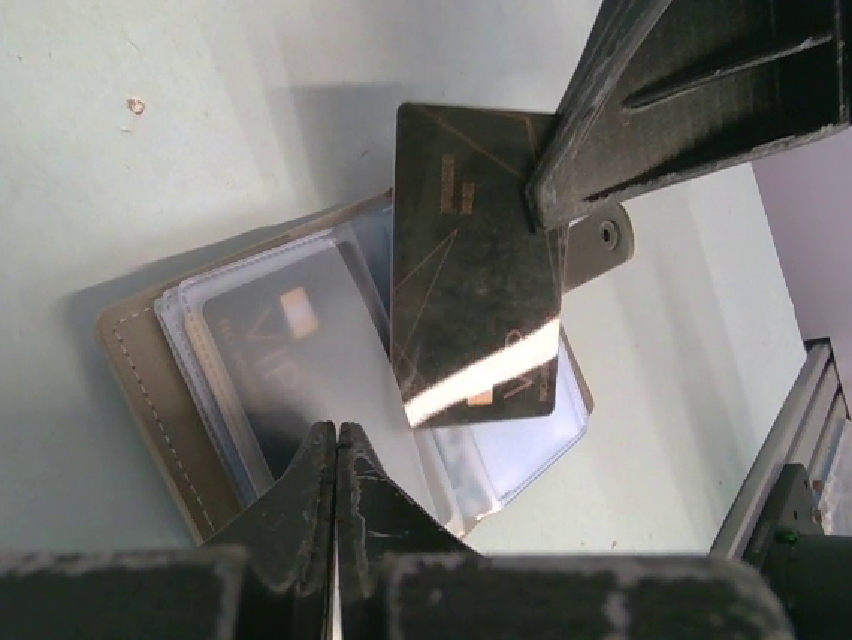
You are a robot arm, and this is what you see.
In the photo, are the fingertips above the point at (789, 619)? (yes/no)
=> Yes.
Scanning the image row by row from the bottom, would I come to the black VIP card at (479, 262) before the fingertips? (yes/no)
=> No.
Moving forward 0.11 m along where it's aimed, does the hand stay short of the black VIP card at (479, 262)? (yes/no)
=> no
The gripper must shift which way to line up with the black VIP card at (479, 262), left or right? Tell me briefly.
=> It's right for the black VIP card at (479, 262).
